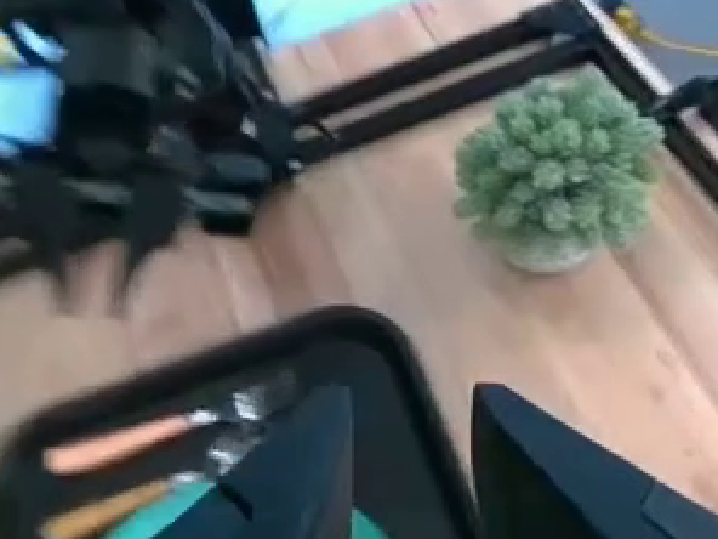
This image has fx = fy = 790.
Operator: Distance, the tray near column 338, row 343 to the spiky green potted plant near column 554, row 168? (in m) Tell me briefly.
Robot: Approximately 0.218 meters.
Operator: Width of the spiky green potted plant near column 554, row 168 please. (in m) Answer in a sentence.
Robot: I'd put it at 0.134 meters.
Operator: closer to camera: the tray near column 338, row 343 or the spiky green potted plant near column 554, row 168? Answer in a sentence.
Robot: That's the spiky green potted plant.
